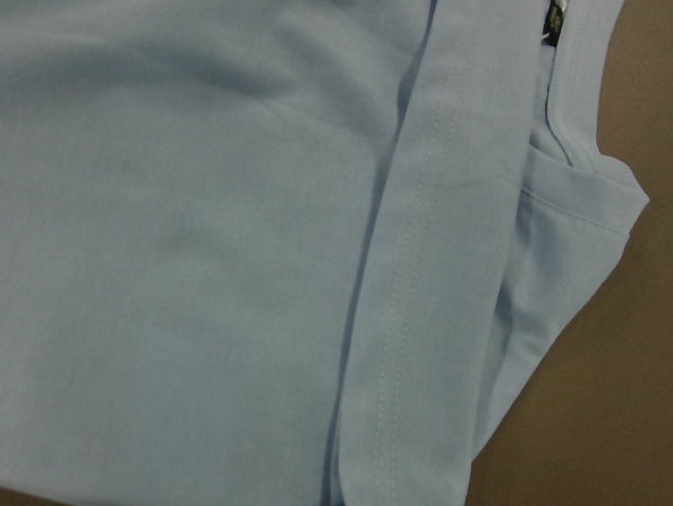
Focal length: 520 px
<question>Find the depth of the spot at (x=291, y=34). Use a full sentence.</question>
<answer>The distance from the camera to the spot at (x=291, y=34) is 20.6 centimeters.</answer>
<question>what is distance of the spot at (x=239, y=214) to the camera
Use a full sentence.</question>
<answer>From where the picture was taken, the spot at (x=239, y=214) is about 18.5 centimeters away.</answer>
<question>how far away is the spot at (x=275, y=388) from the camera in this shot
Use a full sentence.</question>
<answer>The camera sees the spot at (x=275, y=388) at a depth of 17.3 centimeters.</answer>
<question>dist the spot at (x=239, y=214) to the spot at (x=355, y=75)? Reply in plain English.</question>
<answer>Straight-line distance, the spot at (x=239, y=214) to the spot at (x=355, y=75): 7.4 centimeters.</answer>
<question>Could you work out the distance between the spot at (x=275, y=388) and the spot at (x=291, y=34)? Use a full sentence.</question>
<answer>Measured in 3D, the distance from the spot at (x=275, y=388) to the spot at (x=291, y=34) is 13.5 centimeters.</answer>
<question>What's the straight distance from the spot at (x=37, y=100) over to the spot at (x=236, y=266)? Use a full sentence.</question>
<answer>Measured in 3D, the distance from the spot at (x=37, y=100) to the spot at (x=236, y=266) is 8.8 centimeters.</answer>
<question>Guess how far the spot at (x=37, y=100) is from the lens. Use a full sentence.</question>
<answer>Measured from the camera, the spot at (x=37, y=100) is 18.0 centimeters away.</answer>
